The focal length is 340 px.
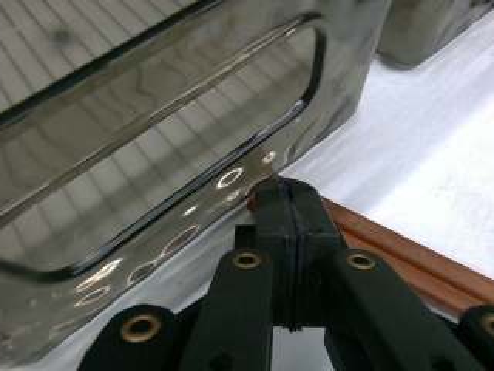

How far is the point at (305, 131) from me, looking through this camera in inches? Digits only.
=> 4.4
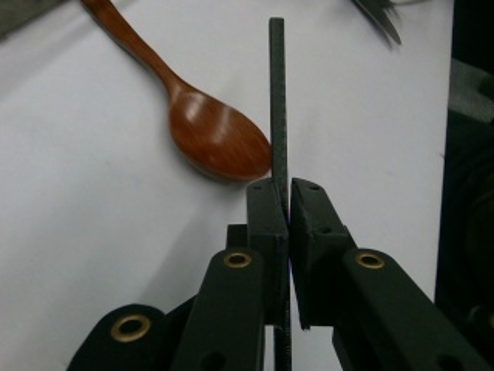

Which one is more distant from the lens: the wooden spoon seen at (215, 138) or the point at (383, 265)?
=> wooden spoon seen at (215, 138)
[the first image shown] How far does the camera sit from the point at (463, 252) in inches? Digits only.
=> 4.3
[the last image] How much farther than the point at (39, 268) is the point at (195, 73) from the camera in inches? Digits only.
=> 3.0
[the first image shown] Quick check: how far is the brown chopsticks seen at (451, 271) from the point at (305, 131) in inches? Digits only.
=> 2.3
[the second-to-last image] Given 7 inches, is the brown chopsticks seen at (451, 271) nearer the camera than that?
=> Yes
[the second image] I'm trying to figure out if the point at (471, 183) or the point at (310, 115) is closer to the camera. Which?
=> point at (310, 115)
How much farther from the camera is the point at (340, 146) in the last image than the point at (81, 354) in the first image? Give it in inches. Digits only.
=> 3.6
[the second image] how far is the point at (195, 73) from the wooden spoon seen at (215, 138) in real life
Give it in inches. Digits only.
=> 2.5
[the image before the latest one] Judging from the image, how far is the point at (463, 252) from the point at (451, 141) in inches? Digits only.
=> 1.7
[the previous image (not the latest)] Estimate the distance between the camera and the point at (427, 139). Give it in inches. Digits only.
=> 5.1
